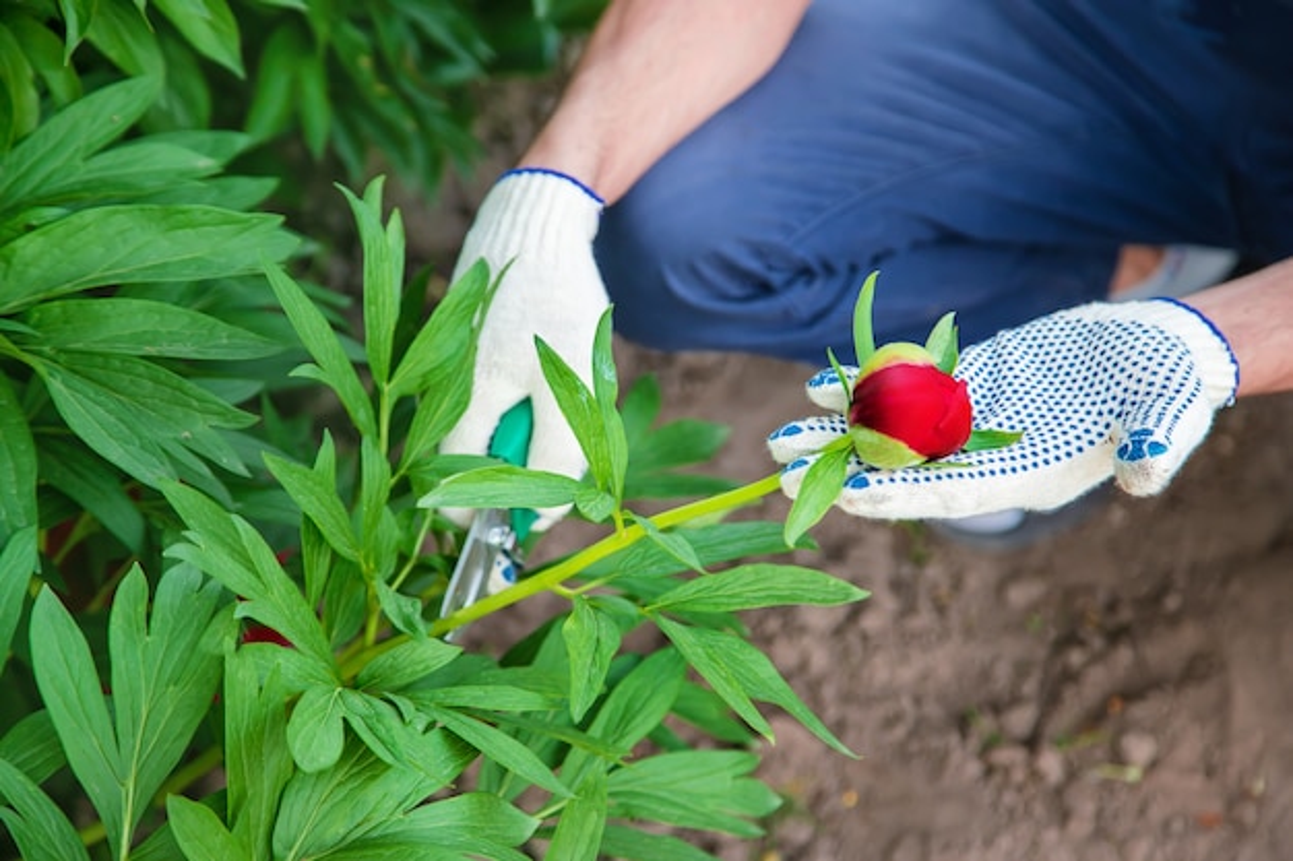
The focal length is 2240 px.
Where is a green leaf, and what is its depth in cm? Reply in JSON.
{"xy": [162, 676], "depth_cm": 97.9}
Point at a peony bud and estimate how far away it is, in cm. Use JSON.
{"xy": [907, 409], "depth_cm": 88.1}
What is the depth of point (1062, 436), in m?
1.060
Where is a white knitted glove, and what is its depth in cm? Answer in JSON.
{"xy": [1058, 411], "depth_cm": 107.4}
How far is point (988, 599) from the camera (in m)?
1.621
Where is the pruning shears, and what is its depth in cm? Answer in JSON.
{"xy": [494, 527], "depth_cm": 109.8}
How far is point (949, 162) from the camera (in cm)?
140.9
